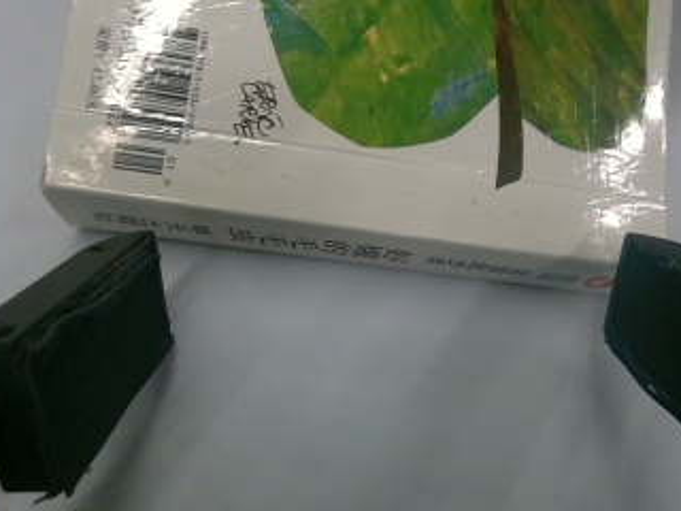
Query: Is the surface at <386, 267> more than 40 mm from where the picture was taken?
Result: Yep
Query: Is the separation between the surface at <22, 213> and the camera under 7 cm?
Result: Nope
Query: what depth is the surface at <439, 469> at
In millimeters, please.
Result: The depth is 90 mm.
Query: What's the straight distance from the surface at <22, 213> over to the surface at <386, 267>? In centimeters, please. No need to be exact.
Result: Roughly 8 cm in a straight line.
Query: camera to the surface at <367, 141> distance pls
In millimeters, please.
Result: 97 mm or so.
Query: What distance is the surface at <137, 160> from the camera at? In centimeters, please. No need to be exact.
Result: Approximately 9 cm.
